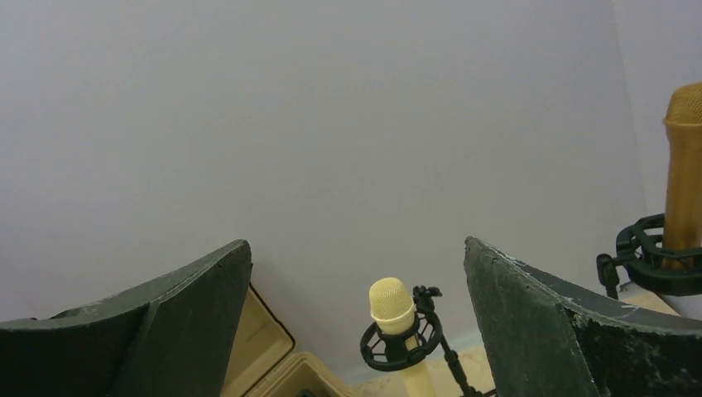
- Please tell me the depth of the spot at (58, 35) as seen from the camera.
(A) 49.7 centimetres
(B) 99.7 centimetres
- A
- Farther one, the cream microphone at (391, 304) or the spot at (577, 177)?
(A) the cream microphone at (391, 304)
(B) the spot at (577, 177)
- B
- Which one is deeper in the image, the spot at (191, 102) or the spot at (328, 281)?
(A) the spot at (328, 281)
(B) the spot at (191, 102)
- A
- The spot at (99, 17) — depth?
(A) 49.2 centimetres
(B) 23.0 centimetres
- A
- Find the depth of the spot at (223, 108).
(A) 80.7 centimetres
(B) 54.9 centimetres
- B
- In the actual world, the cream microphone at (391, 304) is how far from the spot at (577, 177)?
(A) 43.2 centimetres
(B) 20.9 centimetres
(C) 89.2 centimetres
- A
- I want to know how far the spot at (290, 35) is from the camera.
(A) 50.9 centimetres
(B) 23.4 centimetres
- A
